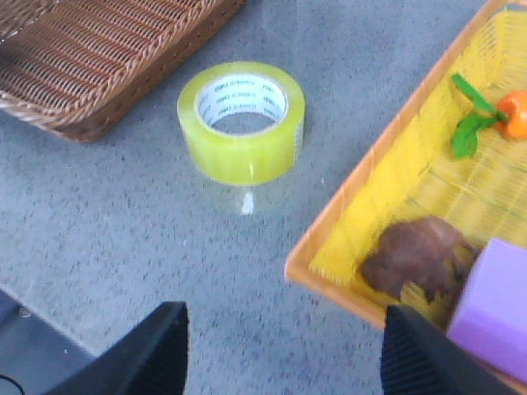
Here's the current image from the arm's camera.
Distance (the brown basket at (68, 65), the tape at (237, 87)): 17.7 centimeters
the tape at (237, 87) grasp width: 10.3 centimeters
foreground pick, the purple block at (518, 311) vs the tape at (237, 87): the purple block
